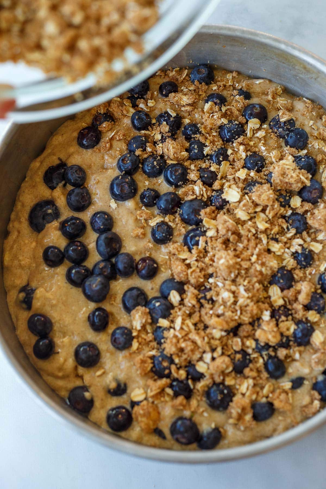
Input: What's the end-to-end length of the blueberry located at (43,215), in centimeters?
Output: 1.8 cm
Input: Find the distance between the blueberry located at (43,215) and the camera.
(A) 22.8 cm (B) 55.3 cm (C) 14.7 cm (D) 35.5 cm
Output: D
